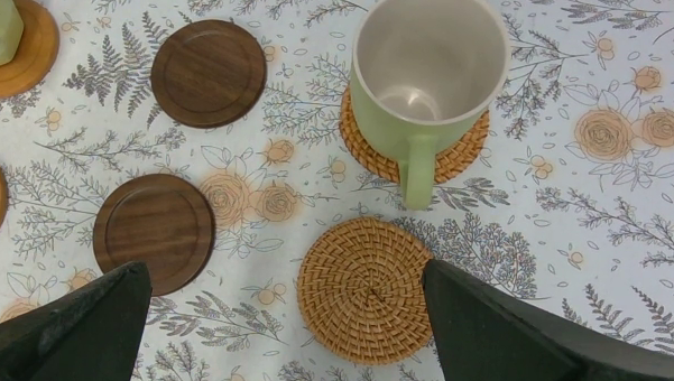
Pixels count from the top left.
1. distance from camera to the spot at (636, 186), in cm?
36.0
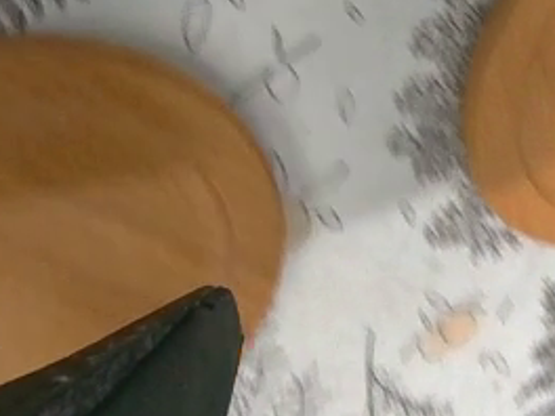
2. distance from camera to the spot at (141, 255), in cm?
18.3
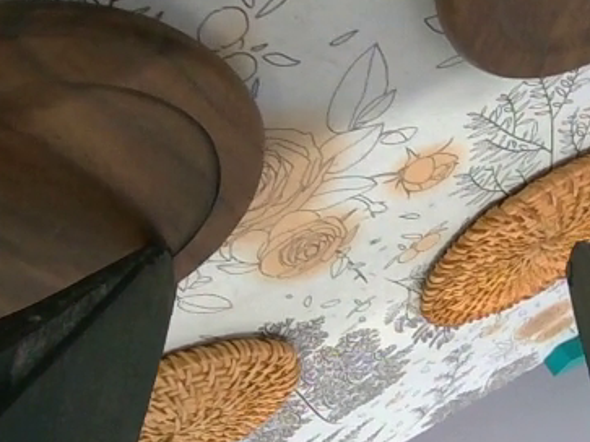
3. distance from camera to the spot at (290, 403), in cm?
30.4
